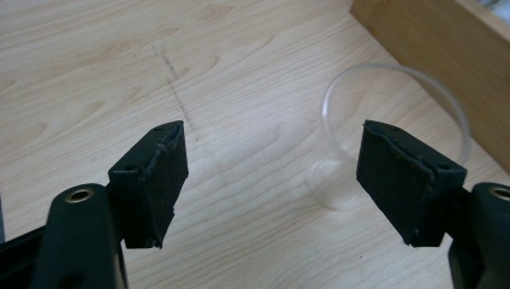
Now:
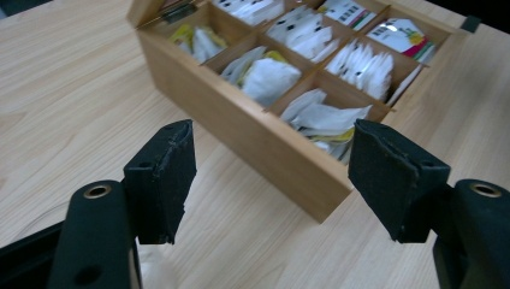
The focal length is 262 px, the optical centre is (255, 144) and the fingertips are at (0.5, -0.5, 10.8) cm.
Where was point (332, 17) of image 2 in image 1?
out of view
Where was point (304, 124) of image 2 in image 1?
out of view
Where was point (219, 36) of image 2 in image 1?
out of view
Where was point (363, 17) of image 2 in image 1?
out of view
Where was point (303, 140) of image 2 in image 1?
out of view
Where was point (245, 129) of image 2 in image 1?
[483, 62]
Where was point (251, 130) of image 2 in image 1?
[494, 64]
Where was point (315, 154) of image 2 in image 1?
out of view
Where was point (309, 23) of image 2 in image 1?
out of view
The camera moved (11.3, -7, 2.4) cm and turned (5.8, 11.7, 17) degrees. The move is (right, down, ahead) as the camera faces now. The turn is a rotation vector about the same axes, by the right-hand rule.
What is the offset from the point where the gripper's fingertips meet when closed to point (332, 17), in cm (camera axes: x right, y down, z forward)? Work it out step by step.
Match in image 1: out of view, so can't triangulate
Estimated depth ≈ 27.3 cm
Right of the camera ≈ 8.1 cm
Down from the camera ≈ -13.4 cm
From the fingertips = (right, down, depth) - fingertips = (8.1, -13.4, 27.3) - (0.5, -0.5, 10.8) = (7.6, -12.9, 16.5) cm
Is that point where the fingertips would close? no
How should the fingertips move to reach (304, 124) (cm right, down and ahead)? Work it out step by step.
Match in image 1: out of view, so can't triangulate
Estimated depth ≈ 21.1 cm
Right of the camera = (x - centre x) · depth / focal length = (304 - 255) · 21.1 / 262 = 3.9 cm
Down from the camera = (y - centre y) · depth / focal length = (124 - 144) · 21.1 / 262 = -1.6 cm
From the fingertips = (right, down, depth) - fingertips = (3.9, -1.6, 21.1) - (0.5, -0.5, 10.8) = (3.4, -1.1, 10.3) cm
Is that point where the fingertips would close? no
